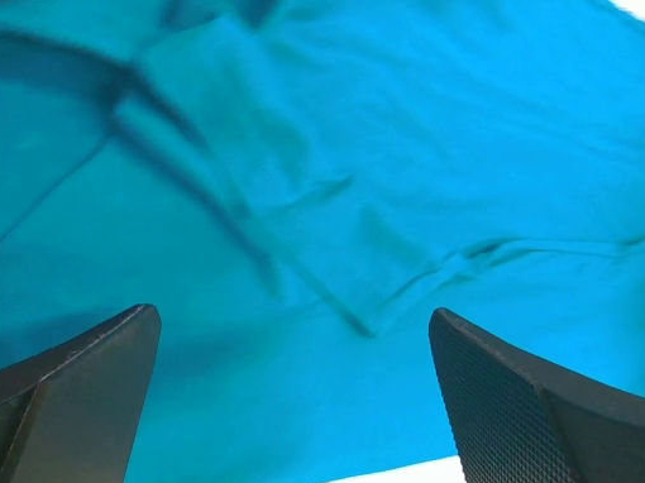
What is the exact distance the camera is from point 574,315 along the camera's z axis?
0.330 meters

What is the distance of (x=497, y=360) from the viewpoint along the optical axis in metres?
0.101

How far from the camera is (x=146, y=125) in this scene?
17.1 cm

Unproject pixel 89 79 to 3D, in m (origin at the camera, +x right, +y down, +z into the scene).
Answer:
(-0.084, -0.058, 0.174)

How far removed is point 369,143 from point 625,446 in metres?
0.196

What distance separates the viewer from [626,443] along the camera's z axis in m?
0.061

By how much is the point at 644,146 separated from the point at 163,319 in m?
0.387

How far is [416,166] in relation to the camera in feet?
0.851

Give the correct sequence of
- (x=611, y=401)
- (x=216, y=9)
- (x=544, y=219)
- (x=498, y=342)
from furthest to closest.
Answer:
1. (x=544, y=219)
2. (x=216, y=9)
3. (x=498, y=342)
4. (x=611, y=401)

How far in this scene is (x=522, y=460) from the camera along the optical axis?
89 mm

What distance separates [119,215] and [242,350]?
72 mm

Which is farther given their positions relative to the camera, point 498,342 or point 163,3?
point 163,3

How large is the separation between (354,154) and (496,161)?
0.344 feet

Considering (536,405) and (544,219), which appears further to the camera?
(544,219)

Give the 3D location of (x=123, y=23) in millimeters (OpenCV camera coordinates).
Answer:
(-75, -82, 184)

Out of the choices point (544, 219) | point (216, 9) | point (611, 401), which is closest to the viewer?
point (611, 401)

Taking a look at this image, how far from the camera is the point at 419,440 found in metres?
0.249

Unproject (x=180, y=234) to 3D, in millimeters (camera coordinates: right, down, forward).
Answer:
(-55, -3, 188)

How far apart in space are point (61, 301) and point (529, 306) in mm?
256

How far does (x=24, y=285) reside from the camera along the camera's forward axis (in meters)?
0.160

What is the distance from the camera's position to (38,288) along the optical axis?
0.531ft

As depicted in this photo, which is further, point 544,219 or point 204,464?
point 544,219
